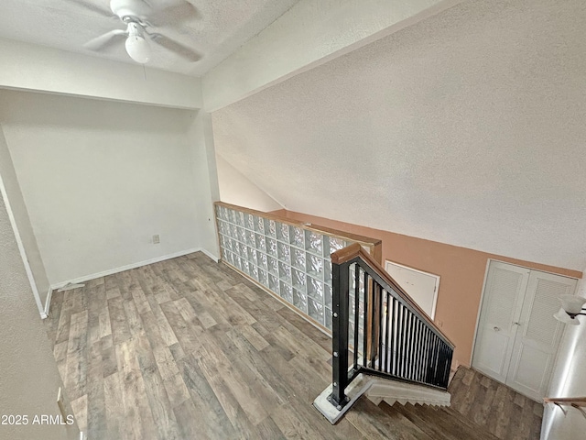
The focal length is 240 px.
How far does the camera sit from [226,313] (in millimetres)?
2410

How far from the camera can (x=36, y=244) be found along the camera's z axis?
276 centimetres

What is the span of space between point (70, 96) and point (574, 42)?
4.12 metres

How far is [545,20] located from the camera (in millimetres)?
1051

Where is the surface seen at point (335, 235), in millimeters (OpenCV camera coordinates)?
(325, 115, 1826)

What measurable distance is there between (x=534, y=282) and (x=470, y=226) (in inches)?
59.5

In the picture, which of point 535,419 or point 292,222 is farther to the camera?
point 535,419

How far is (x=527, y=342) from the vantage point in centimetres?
348

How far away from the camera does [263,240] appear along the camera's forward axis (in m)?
2.66

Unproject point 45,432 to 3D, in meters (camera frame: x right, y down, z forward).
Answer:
(-0.83, 0.71, 0.80)

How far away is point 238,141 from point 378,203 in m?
2.31

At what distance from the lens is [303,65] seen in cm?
166

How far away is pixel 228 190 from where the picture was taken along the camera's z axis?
16.9ft

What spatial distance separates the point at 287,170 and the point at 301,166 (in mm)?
451

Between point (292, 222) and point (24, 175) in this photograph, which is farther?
point (24, 175)

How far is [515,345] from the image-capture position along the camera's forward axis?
358cm

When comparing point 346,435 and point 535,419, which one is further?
point 535,419

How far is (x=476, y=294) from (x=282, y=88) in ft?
13.4

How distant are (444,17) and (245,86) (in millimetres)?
1626

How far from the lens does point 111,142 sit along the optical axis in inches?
123

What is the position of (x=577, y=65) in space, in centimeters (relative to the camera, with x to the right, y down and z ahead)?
(134, -73, 112)

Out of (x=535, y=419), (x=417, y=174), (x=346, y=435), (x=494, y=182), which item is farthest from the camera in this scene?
(x=535, y=419)

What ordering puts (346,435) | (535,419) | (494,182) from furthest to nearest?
(535,419) → (494,182) → (346,435)
